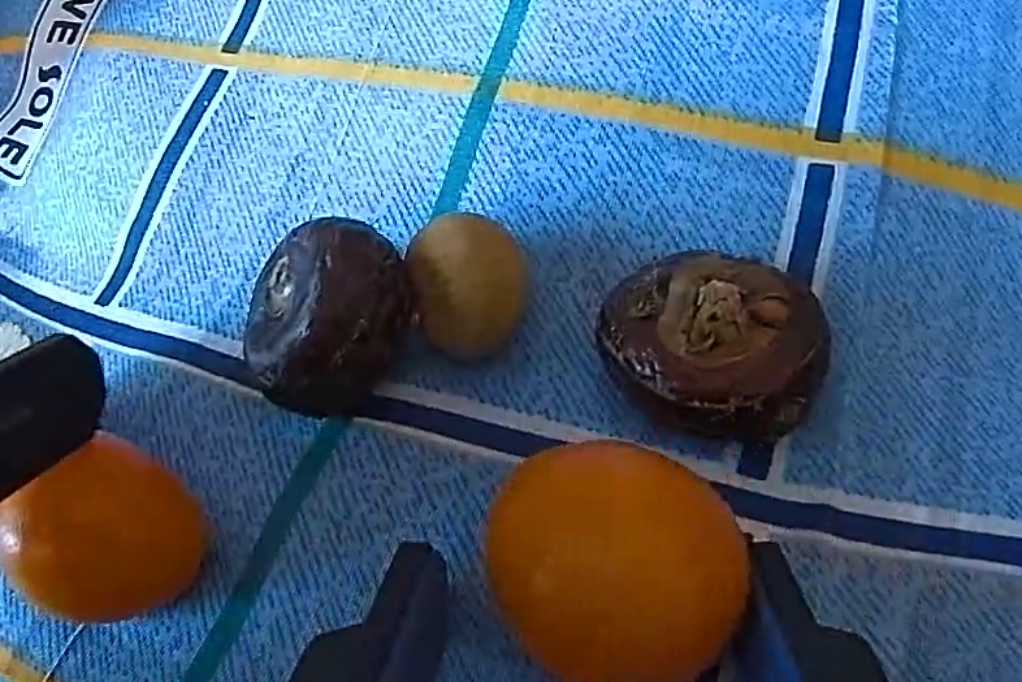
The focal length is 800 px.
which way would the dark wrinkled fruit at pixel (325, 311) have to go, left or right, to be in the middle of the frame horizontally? right
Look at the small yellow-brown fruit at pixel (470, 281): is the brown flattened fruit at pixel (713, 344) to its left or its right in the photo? right
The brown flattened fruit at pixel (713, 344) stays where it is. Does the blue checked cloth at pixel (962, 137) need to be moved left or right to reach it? left
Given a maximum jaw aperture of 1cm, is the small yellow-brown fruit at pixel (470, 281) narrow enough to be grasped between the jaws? no
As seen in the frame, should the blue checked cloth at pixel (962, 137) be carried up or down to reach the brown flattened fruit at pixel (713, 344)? down
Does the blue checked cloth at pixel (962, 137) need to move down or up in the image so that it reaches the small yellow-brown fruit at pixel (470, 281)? down
